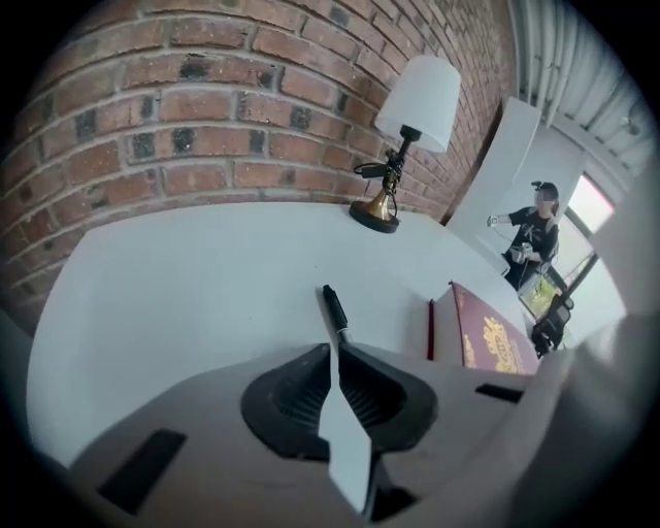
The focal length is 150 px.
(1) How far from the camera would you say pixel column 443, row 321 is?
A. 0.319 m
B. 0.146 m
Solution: B
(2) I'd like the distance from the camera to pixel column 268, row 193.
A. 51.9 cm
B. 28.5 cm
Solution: B
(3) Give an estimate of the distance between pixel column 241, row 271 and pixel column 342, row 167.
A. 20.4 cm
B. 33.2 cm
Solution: B
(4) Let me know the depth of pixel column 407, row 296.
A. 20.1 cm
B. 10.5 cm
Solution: A
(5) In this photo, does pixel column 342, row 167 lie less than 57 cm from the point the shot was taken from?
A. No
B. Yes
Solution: B
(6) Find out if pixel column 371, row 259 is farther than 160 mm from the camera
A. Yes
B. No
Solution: A
